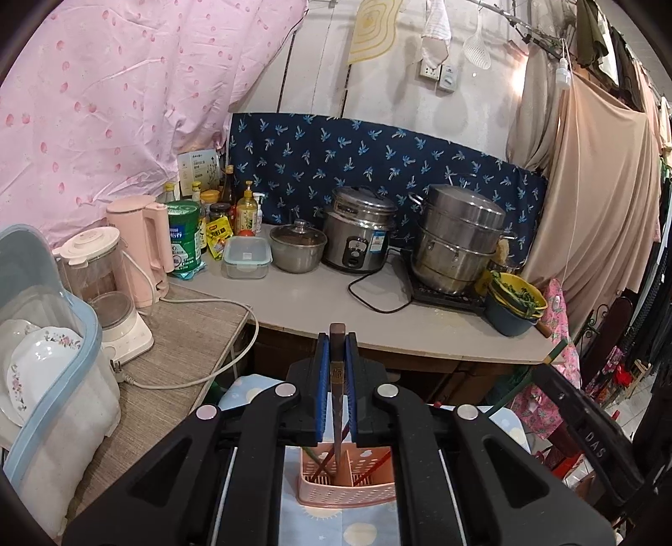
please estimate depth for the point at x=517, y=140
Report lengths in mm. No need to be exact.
879
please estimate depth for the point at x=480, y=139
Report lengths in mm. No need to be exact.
954
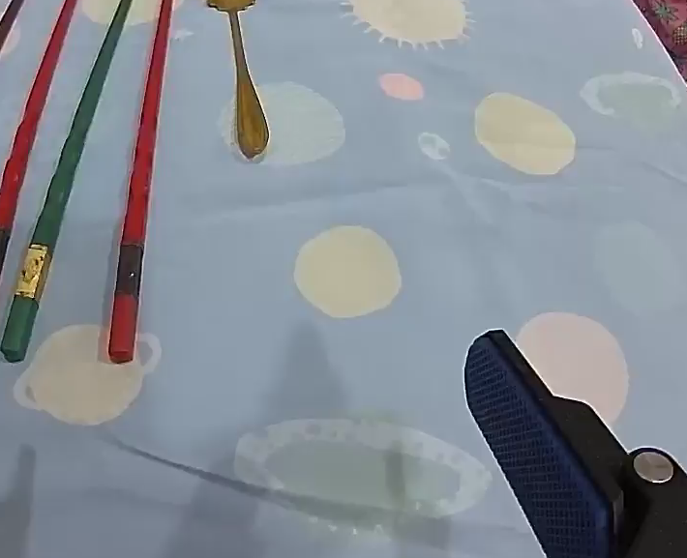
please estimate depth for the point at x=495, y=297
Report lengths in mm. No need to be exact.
204
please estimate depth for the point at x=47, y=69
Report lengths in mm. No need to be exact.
220
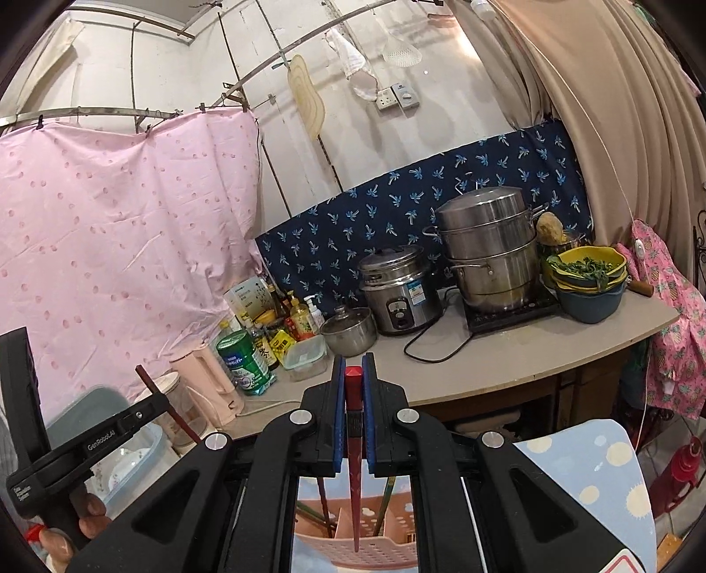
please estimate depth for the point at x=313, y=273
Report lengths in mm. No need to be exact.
1247
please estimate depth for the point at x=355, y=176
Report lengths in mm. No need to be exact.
1108
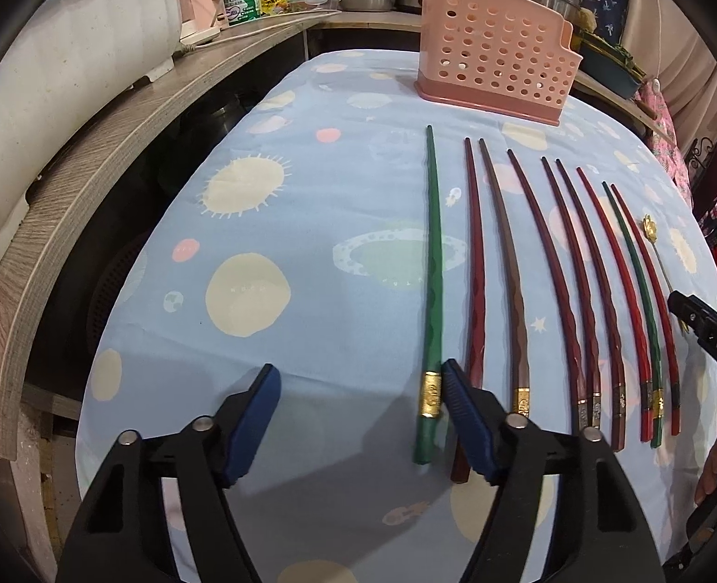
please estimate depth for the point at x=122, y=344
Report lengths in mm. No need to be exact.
125
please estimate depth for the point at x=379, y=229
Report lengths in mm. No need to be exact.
157
